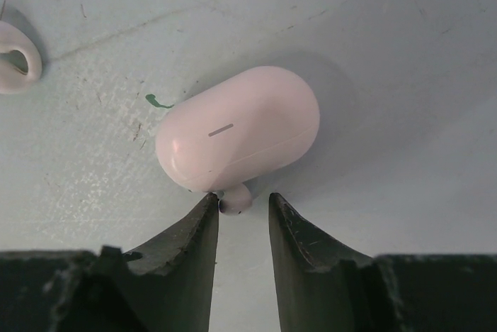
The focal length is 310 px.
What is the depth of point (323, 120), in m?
0.13
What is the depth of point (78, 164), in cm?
15.2
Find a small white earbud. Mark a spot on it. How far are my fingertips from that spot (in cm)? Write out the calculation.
Where the fingertips would meet: pixel (241, 199), depth ≈ 14.9 cm
Small white earbud: pixel (236, 198), depth ≈ 13.8 cm
Ahead = object depth - fingertip depth = 13.8 - 14.9 = -1.1 cm
Right of the fingertips ≈ -0.2 cm
Down from the fingertips ≈ -0.1 cm
Distance = √(ahead² + right² + down²) = √((-1.1)² + (-0.2)² + (-0.1)²) = 1.1 cm
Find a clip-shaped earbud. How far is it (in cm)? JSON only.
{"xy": [3, 78], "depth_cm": 12.1}
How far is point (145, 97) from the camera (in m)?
0.13
